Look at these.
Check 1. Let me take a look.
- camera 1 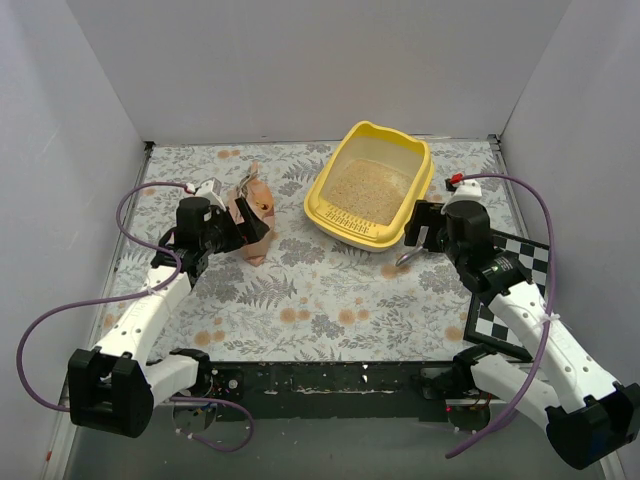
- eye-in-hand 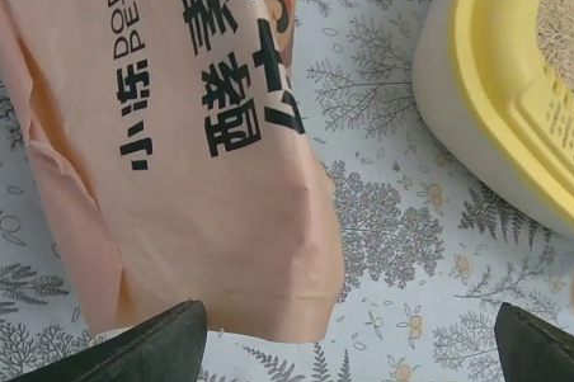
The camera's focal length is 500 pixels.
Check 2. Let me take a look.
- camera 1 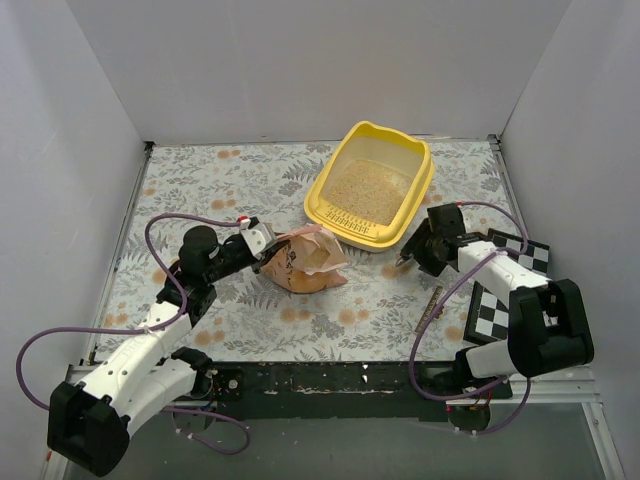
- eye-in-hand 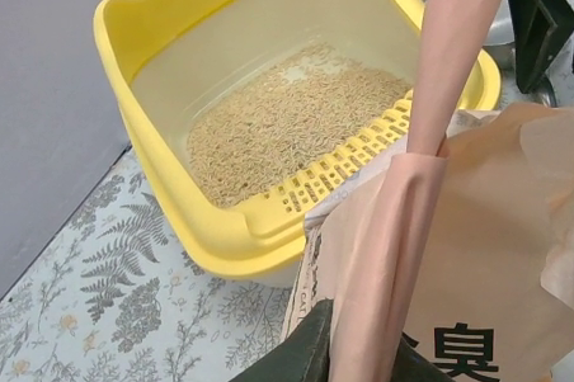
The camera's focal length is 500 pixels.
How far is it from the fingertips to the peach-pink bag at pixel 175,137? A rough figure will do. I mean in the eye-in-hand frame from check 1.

About 7 cm from the peach-pink bag at pixel 175,137.

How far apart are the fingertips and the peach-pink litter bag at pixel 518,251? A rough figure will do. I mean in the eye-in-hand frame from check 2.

Close to 6 cm.

